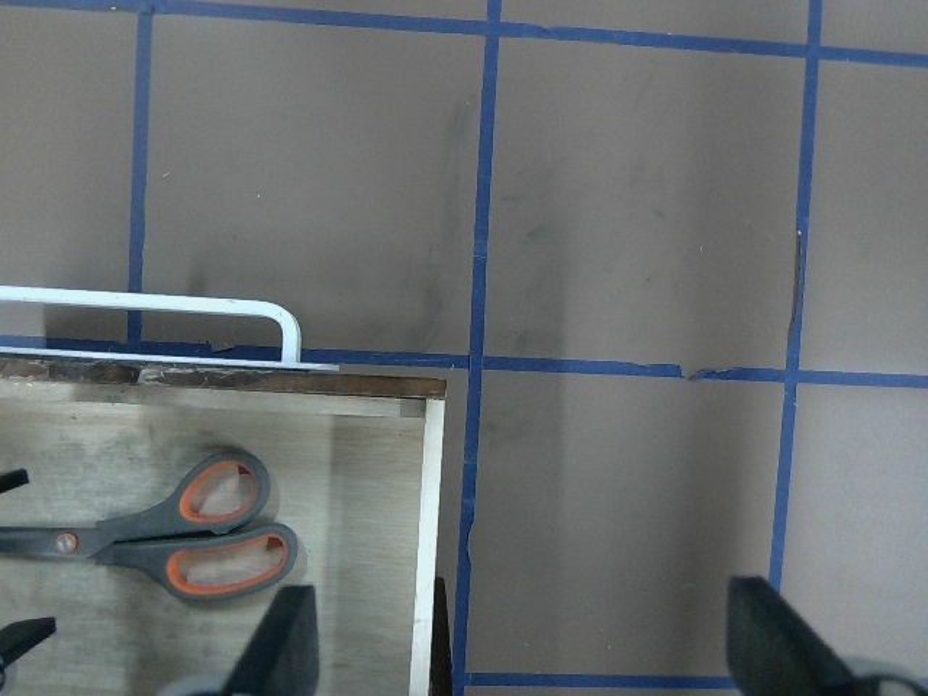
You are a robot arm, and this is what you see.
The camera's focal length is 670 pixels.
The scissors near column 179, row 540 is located 27 centimetres from the end effector's fingertips.
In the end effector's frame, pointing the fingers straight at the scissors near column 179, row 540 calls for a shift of 17 centimetres left and 6 centimetres down.
